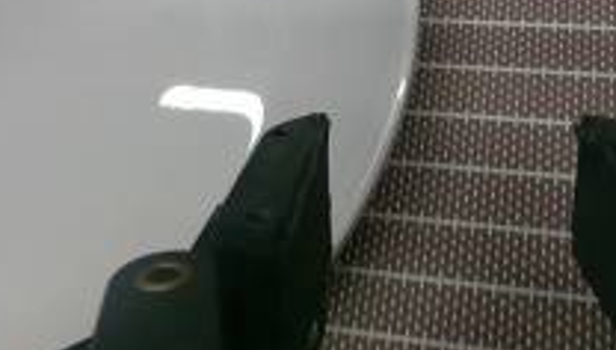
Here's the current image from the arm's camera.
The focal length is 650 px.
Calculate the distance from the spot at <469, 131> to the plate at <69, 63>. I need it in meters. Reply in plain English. It's about 0.111 metres.
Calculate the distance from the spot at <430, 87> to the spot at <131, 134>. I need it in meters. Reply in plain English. It's about 0.077 metres.
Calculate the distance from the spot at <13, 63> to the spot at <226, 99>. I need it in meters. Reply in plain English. It's about 0.067 metres.
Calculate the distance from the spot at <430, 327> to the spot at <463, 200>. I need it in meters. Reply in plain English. It's about 0.028 metres.
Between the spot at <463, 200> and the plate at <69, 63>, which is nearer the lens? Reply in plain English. The nearer one is the spot at <463, 200>.
